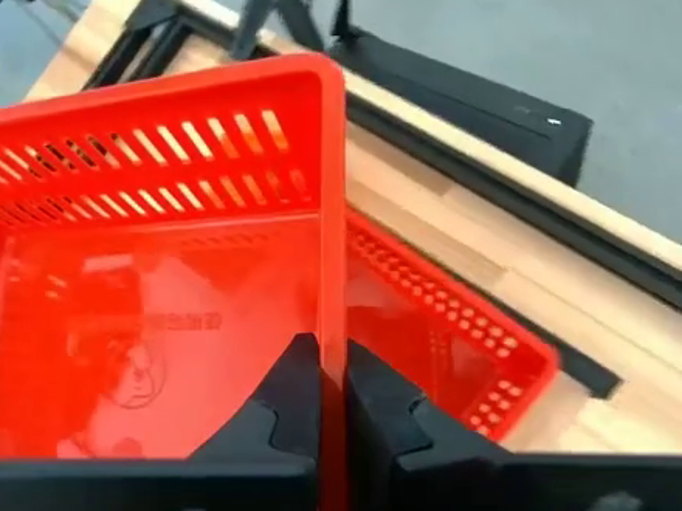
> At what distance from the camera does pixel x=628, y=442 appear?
About 14.4 inches
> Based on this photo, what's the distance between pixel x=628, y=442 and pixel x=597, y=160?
About 40.2 inches
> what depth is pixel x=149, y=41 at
About 22.3 inches
